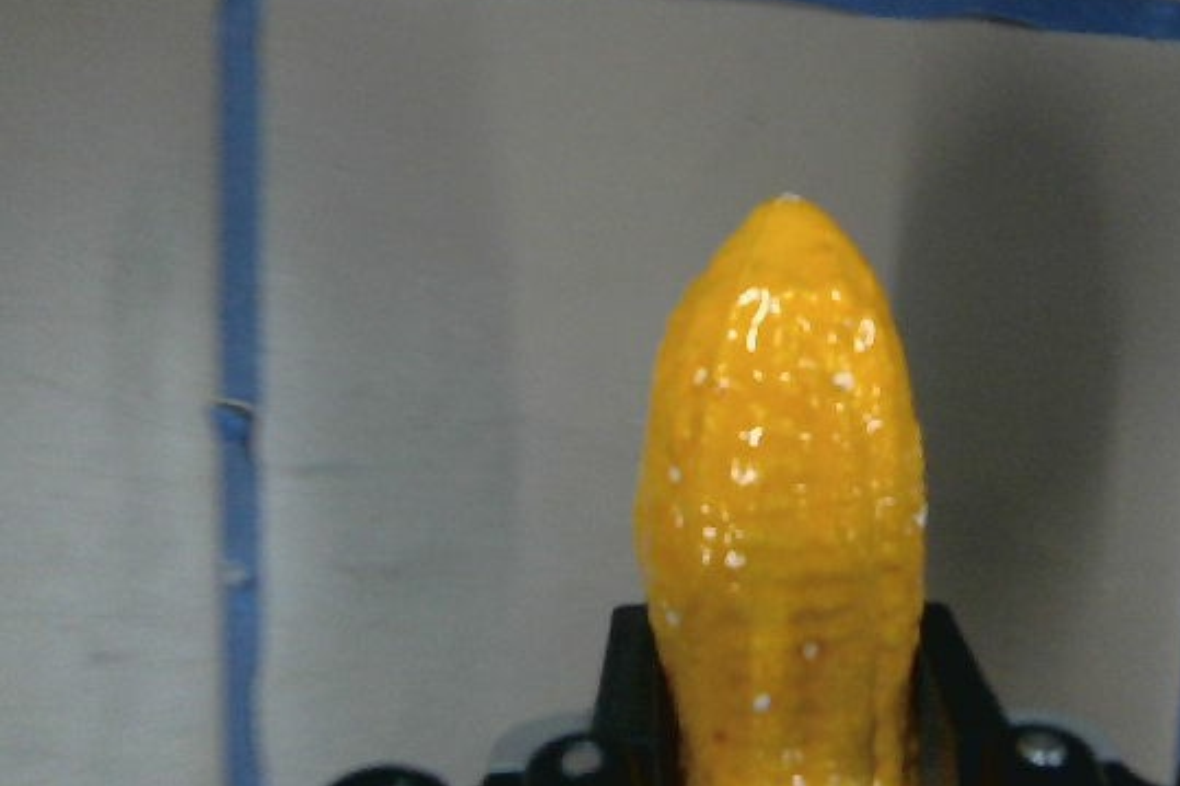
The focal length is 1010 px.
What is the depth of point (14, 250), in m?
0.23
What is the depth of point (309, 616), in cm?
24.4
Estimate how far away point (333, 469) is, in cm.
24.0
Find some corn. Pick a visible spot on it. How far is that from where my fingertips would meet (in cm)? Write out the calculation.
Where the fingertips would meet: at (782, 673), depth ≈ 16.0 cm
Corn: at (780, 495), depth ≈ 13.7 cm
Ahead = object depth - fingertip depth = 13.7 - 16.0 = -2.3 cm
Right of the fingertips ≈ -0.2 cm
Down from the fingertips ≈ -3.3 cm
Straight-line distance = sqrt(ahead^2 + right^2 + down^2) = sqrt((-2.3)^2 + (-0.2)^2 + (-3.3)^2) = 4.0 cm
